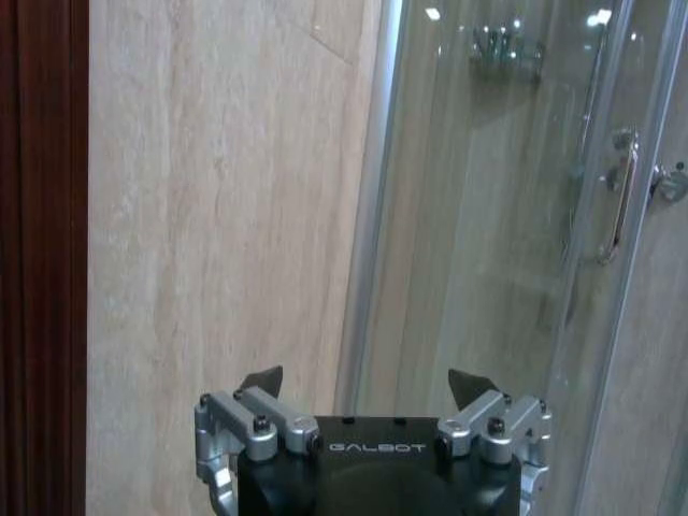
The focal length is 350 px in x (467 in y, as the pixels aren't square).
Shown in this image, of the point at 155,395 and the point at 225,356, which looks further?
the point at 225,356

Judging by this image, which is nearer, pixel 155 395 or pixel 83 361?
pixel 83 361

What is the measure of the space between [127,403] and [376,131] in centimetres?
53.8

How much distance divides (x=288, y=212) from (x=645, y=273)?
1.253 metres

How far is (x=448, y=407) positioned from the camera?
2.226 feet

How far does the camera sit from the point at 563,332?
582mm

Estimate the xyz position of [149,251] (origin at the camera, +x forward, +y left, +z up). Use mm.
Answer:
(377, 216, 9)

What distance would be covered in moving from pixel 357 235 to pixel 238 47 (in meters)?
0.375

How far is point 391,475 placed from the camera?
0.116 metres

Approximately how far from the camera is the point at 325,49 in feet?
1.835

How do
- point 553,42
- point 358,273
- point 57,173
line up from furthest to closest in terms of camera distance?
1. point 358,273
2. point 553,42
3. point 57,173

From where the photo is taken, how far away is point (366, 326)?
0.752m

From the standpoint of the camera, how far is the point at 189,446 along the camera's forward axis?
0.468 m

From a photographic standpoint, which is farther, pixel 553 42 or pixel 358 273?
pixel 358 273

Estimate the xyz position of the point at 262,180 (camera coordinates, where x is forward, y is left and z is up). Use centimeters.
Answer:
(49.5, 12.3, 8.7)

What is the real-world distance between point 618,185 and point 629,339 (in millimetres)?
905

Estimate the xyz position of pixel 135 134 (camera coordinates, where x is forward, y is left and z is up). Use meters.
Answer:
(0.345, 0.212, 0.095)

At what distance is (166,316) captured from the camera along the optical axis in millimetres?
406

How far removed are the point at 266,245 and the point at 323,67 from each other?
233 millimetres

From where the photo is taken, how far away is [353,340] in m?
0.755

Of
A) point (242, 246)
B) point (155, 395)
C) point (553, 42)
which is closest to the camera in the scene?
point (155, 395)

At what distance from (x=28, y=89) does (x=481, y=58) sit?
24.27 inches

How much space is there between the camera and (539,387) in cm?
60.1
